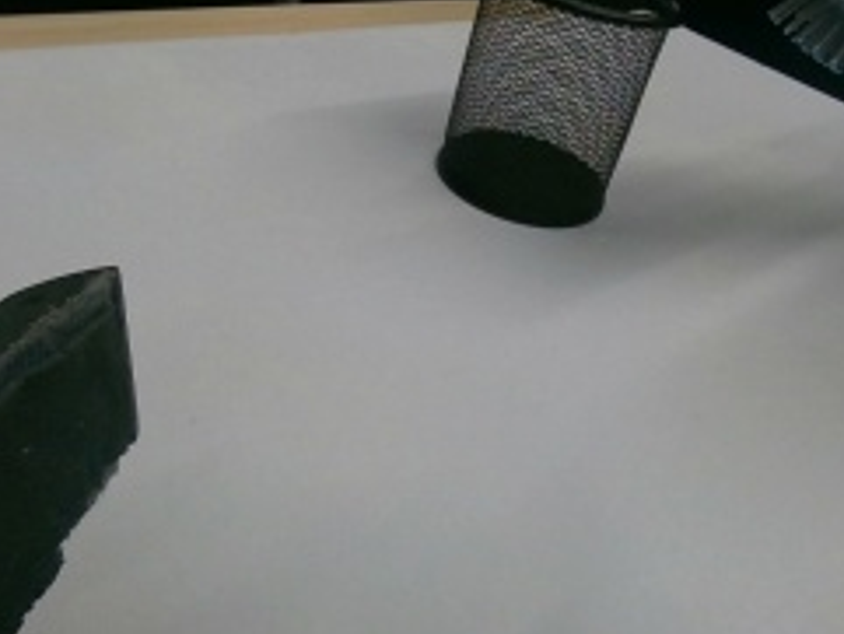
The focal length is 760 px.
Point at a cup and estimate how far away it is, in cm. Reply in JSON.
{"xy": [576, 22], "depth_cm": 28.9}
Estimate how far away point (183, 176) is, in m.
0.31
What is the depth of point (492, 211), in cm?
34.0
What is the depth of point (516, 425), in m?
0.24
